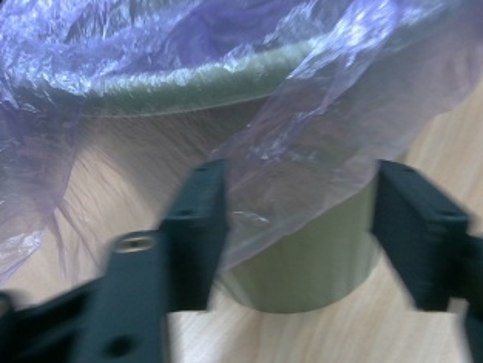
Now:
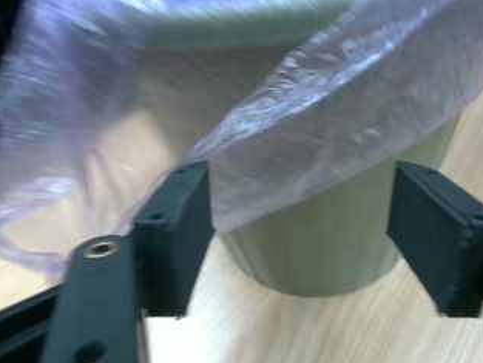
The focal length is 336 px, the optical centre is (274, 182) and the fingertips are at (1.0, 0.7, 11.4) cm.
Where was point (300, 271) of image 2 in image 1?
[275, 290]
